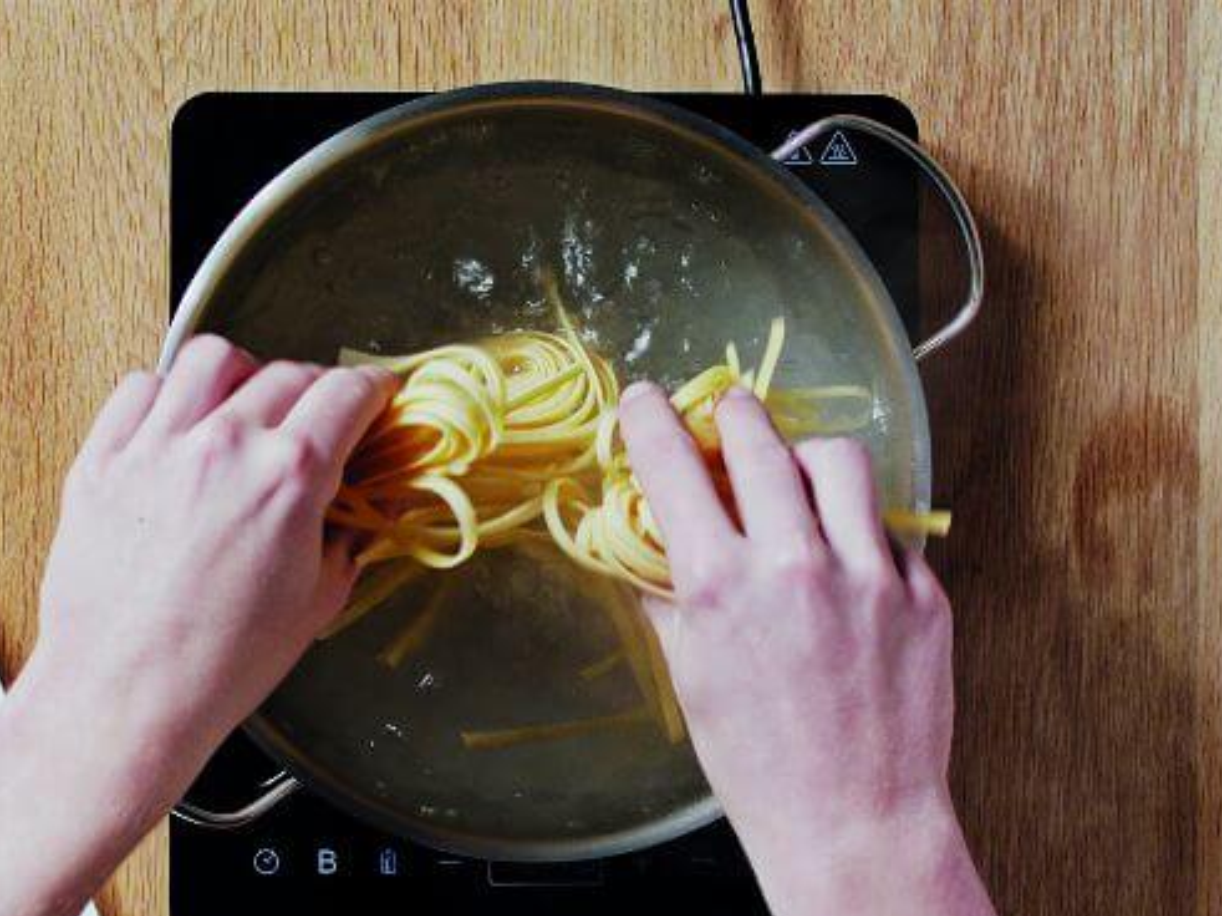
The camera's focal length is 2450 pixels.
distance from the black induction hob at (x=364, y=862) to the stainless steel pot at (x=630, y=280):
24.5 cm
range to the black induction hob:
93.6 cm
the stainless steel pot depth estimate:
87.6 cm
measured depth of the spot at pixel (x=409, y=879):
93.5 cm
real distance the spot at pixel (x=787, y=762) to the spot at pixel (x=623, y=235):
21.5 cm
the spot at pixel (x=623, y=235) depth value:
87.4 cm
